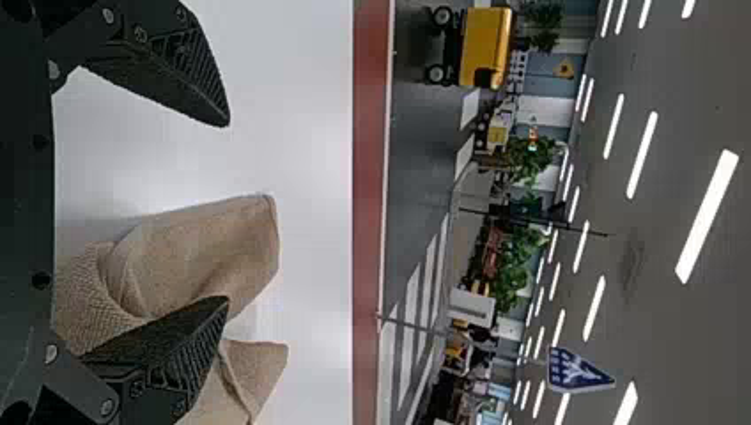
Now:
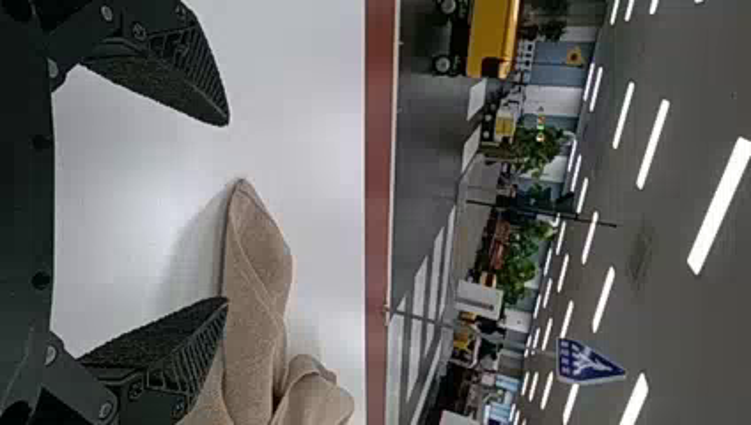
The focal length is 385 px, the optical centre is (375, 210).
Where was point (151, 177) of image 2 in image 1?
[140, 188]
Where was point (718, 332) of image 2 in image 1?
[705, 340]
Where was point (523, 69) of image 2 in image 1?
[516, 80]
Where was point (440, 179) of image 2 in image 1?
[433, 187]
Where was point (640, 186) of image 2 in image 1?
[630, 196]
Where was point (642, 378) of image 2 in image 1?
[631, 386]
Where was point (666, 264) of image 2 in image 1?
[655, 274]
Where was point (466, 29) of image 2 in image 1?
[459, 39]
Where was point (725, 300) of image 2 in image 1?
[711, 309]
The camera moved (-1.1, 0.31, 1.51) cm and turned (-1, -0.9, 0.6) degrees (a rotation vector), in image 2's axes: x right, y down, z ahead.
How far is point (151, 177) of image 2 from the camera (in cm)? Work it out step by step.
Match in image 1: (140, 188)
Lens distortion: small
Corrected for the turn = (140, 188) rotated by (1, 0.9, -0.6) degrees = (148, 184)
Disparity in y = 184 - 177 = 7 px, too small to triangulate
Depth ~ 26.4 cm
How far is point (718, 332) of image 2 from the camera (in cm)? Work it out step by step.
Match in image 1: (705, 340)
Lens distortion: small
Corrected for the turn = (705, 340) rotated by (1, 0.9, -0.6) degrees = (715, 331)
Disparity in x = 715 - 718 = -3 px, too small to triangulate
Depth ~ 303.5 cm
